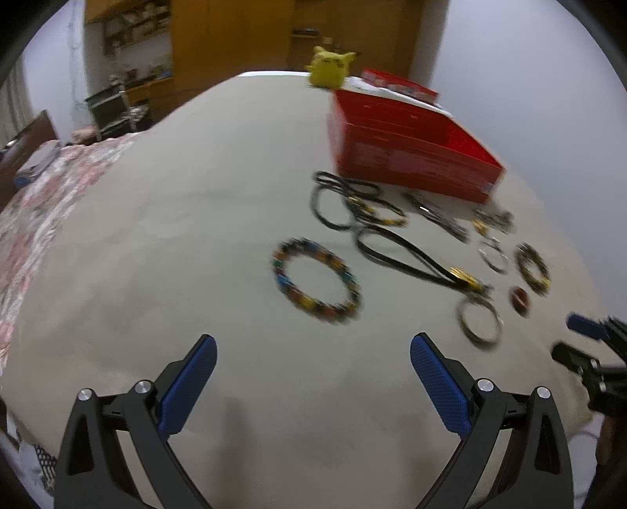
Input: Can you tell how far the surface at (321, 300) is from the camera? Measure in cm. No need to be exact.
Output: 17
Input: From the camera's viewpoint, is the surface at (290, 147) closer in than the surface at (293, 195)?
Output: No.
Input: Tell me how much more distant the surface at (519, 270) is than the surface at (512, 338). Measure in cm. No need to be exact.
Output: 6
Input: Check which of the surface at (386, 358) and the surface at (315, 134) is farther from the camera.
Output: surface at (315, 134)
Input: The surface at (512, 338) and the surface at (315, 134): distance? Measure in cm. No need to be exact.
Output: 39
